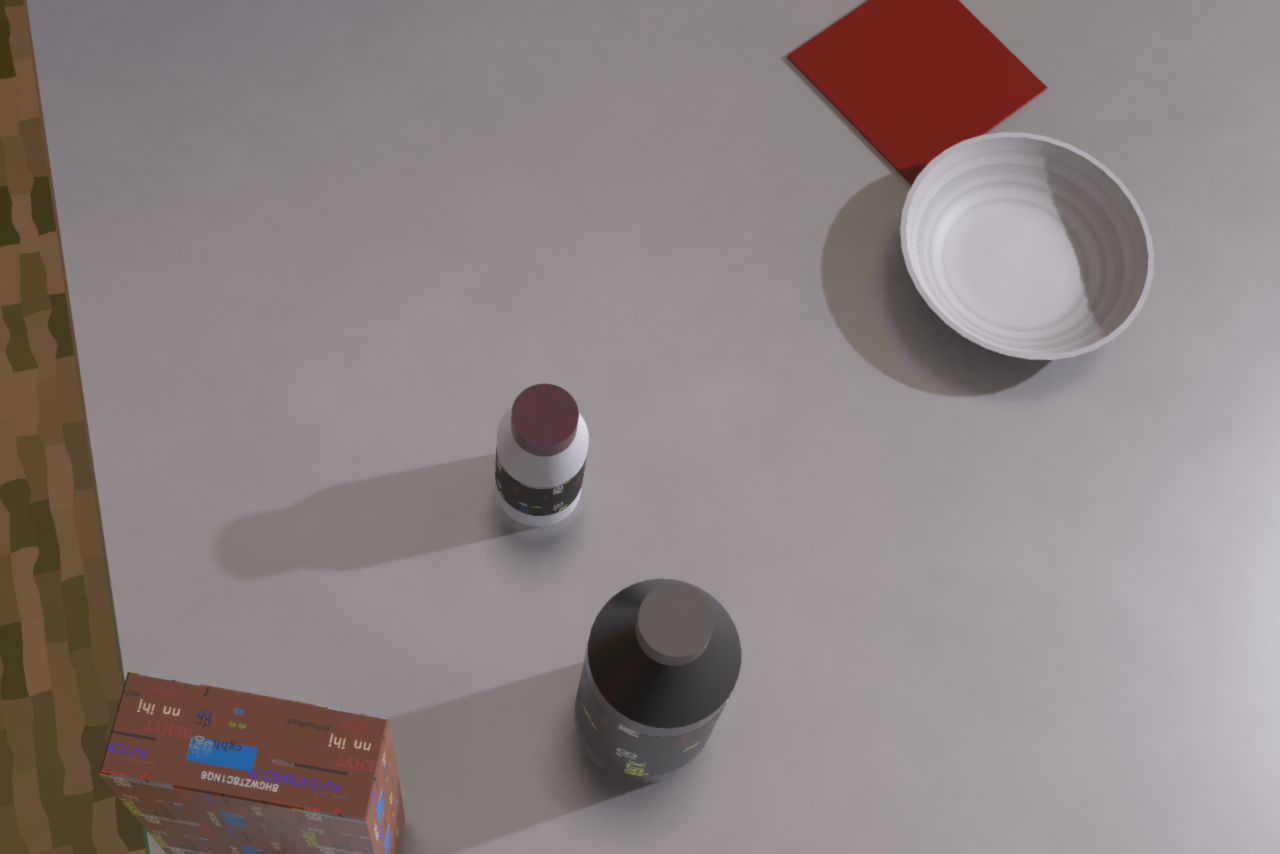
<question>Guess how far the tile near (916, 77) is from the lens. Tell me briefly.</question>
<answer>100.8 centimeters or so.</answer>
<question>Tell me how far into the scene the box near (252, 772) sits, measured from the camera. Tell me briefly.</question>
<answer>About 64.7 centimeters from the camera.</answer>
<question>Which has more distance from the camera: the bowl near (1027, 246) or the bottle near (655, 679)? Answer in a sentence.</question>
<answer>That's the bowl.</answer>
<question>Between point (434, 105) and the box near (252, 772), how far is it? Tell me briefly.</question>
<answer>Looks like 44.2 centimeters.</answer>
<question>How far is point (657, 157) from where the picture was taken? Answer in a sentence.</question>
<answer>The depth is 97.7 centimeters.</answer>
<question>Next: point (613, 753) or point (1013, 138), which is closer to the camera? Answer in a sentence.</question>
<answer>Point (613, 753) is closer.</answer>
<question>Compute the depth of point (810, 704) in camera coordinates. Tell me briefly.</question>
<answer>Around 86.7 centimeters.</answer>
